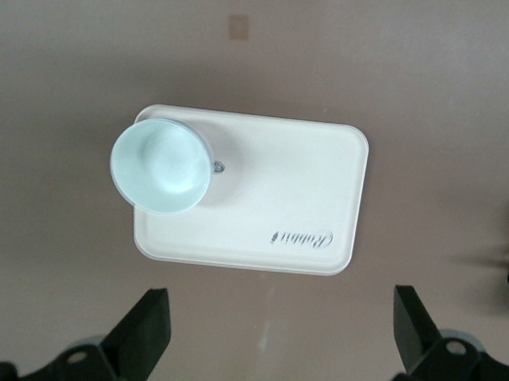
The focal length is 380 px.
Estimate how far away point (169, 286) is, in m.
0.563
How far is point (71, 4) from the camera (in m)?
0.458
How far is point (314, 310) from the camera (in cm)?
57.7
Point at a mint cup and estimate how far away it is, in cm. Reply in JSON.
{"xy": [163, 165], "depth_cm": 49.7}
